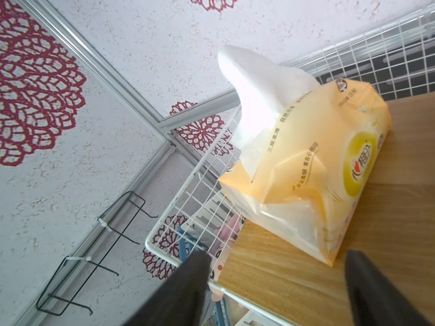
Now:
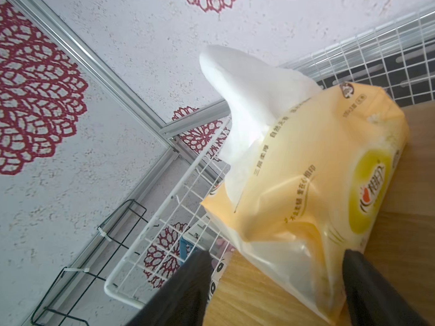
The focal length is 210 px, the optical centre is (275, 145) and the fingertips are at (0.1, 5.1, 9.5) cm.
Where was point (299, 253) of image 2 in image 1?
[305, 211]
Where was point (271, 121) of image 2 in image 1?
[280, 109]
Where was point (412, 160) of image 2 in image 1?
[393, 143]
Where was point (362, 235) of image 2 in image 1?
[354, 198]
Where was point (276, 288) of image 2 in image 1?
[283, 247]
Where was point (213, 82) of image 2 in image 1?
[228, 77]
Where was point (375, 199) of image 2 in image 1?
[364, 170]
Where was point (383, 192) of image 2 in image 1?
[370, 167]
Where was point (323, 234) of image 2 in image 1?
[324, 196]
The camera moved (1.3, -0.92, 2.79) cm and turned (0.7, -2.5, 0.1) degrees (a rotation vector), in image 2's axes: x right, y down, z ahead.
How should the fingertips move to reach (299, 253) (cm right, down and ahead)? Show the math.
In image 1: (305, 211)
Lens distortion: small
Without the rotation = (305, 211) rotated by (-0.7, 2.5, -0.1) degrees = (315, 214)
Parallax in y = 214 - 253 = -39 px
Pixels from centre = 214 - 145 = 69 px
Depth = (focal length * move down - pixels from centre * move ahead) / parallax = (210 * (-0.92) - 69 * 2.79) / (-39) = (-193.2 - 192.51) / (-39) = -385.71 / (-39) = 9.9 cm
Right of the camera ~ 1.1 cm
Down from the camera ~ 4.8 cm
From the fingertips = (right, down, depth) - fingertips = (1.1, 4.8, 9.9) - (0.1, 5.1, 9.5) = (1.0, -0.3, 0.4) cm
Between the fingers? yes
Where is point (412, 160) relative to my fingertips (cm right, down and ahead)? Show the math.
In image 1: (393, 143)
Lens distortion: small, but non-square pixels can throw off triangulation
Depth by eye ~ 14.2 cm
Right of the camera = (x - centre x) * depth / focal length = (412 - 275) * 14.2 / 210 = 9.3 cm
Down from the camera = (y - centre y) * depth / focal length = (160 - 145) * 14.2 / 210 = 1.0 cm
From the fingertips = (right, down, depth) - fingertips = (9.3, 1.0, 14.2) - (0.1, 5.1, 9.5) = (9.2, -4.1, 4.7) cm
Between the fingers? no
